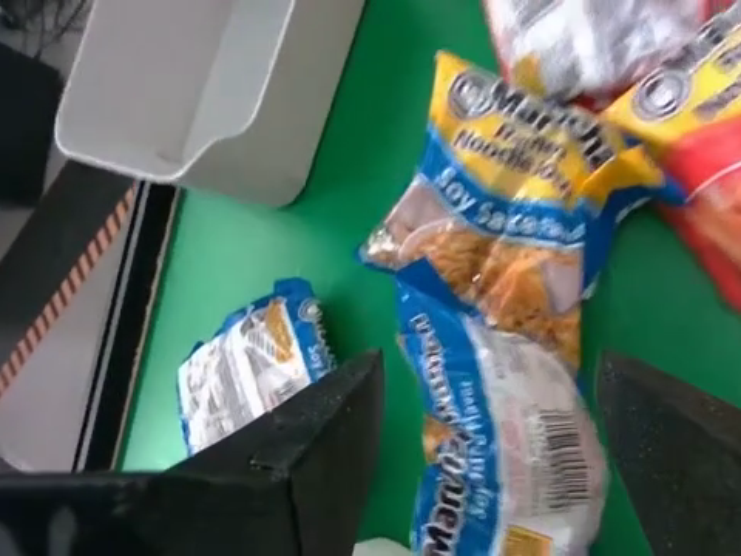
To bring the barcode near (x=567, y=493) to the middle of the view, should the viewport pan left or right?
right

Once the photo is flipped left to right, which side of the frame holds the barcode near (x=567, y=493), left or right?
left

